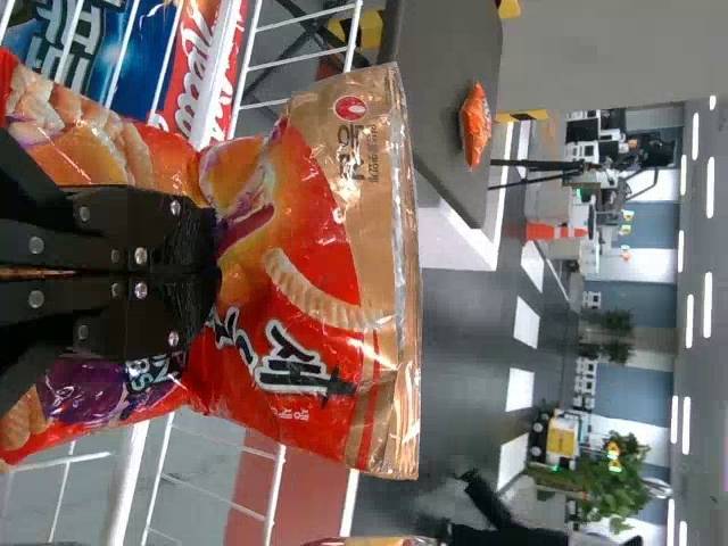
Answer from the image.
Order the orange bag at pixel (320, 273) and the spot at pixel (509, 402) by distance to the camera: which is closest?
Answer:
the orange bag at pixel (320, 273)
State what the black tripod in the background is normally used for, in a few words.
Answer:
Holding equipment steady
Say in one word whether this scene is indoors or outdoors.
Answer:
Indoors
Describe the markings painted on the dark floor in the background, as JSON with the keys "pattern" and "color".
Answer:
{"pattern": "stripes", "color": "white"}
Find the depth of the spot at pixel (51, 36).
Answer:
0.249m
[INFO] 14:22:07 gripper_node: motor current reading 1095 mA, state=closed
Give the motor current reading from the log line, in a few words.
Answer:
1095 mA
